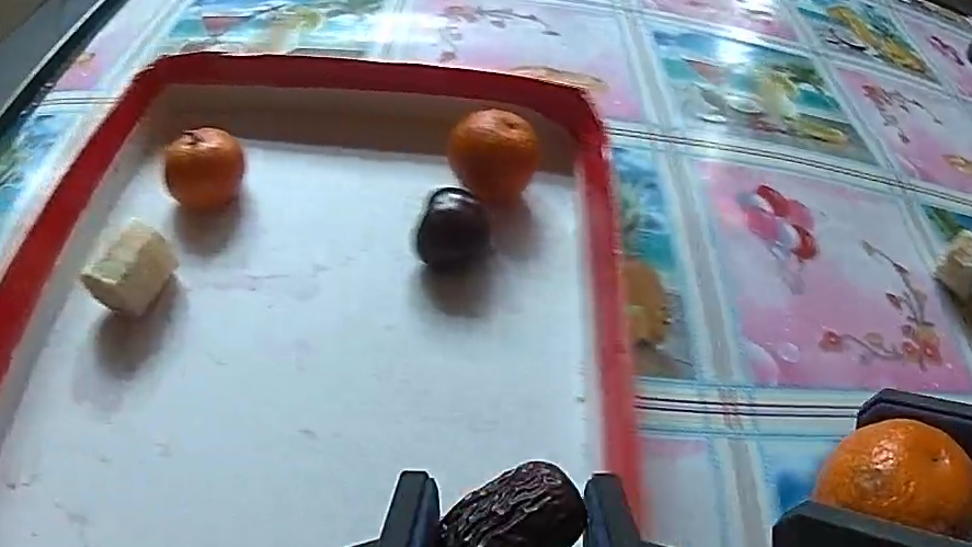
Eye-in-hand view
### Assuming the dark plum stays put, should the wrinkled brown date be carried down or up in the picture to reach it?
A) down
B) up
B

### Does moving the dark plum to where the wrinkled brown date is mean moving it farther from the camera or closer to the camera?
A) farther
B) closer
B

### For grasp planning: is the width of the dark plum less than 4.5 cm?
A) No
B) Yes
B

